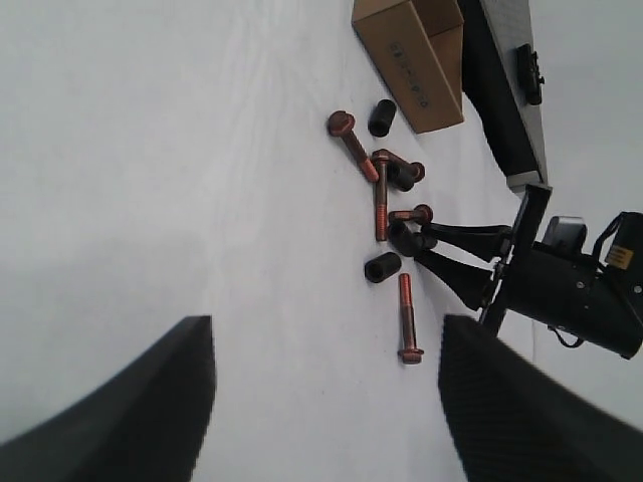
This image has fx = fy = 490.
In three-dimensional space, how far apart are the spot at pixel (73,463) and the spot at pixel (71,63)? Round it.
Straight line: 16 cm.
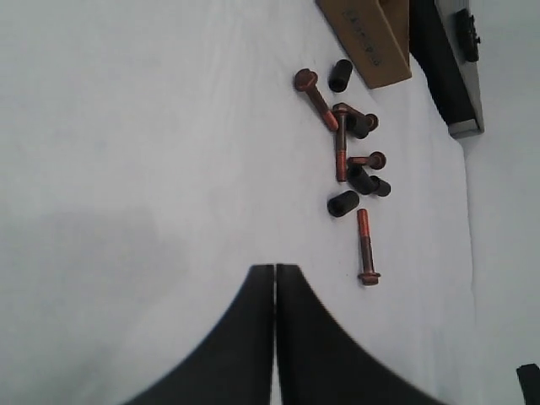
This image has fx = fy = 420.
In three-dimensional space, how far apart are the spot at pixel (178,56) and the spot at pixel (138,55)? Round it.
Straight line: 3 cm.
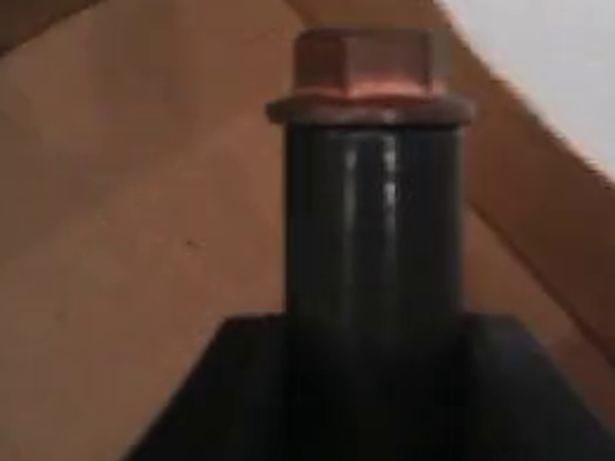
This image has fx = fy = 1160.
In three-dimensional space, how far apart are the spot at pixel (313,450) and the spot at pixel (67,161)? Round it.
Straight line: 12 cm.
